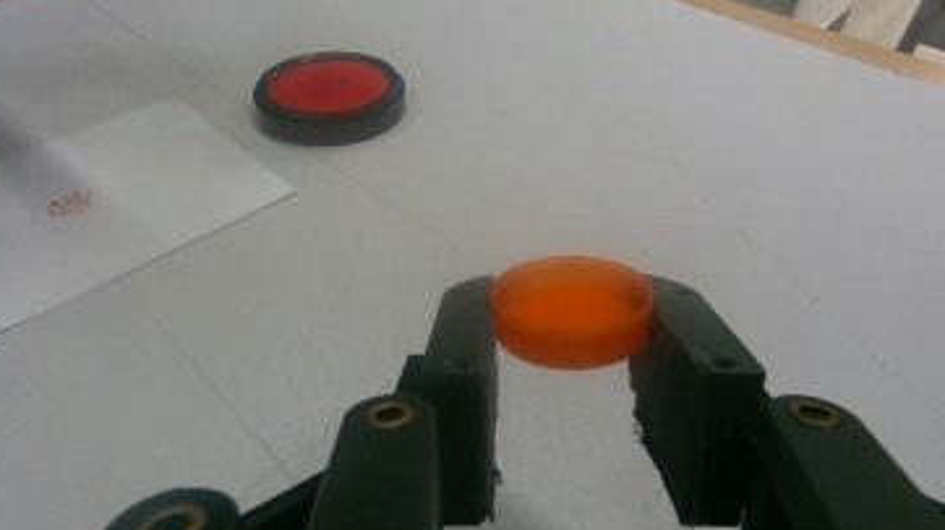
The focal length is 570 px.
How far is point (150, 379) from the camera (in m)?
0.16
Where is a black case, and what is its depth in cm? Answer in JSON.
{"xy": [327, 92], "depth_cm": 26.2}
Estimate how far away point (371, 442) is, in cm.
6.4
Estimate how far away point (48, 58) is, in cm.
29.3
